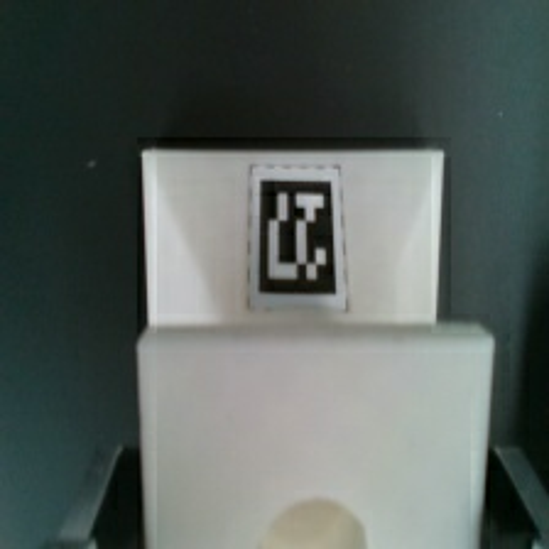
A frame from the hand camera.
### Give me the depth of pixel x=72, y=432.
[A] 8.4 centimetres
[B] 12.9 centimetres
B

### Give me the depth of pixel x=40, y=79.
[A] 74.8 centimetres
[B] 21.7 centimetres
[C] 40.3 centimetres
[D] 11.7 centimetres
D

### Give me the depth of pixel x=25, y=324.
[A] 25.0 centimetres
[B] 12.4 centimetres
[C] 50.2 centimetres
B

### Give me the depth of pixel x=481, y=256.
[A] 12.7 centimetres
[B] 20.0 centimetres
A

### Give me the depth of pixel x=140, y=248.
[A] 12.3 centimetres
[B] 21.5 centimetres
A

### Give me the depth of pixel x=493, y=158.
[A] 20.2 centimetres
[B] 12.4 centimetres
B

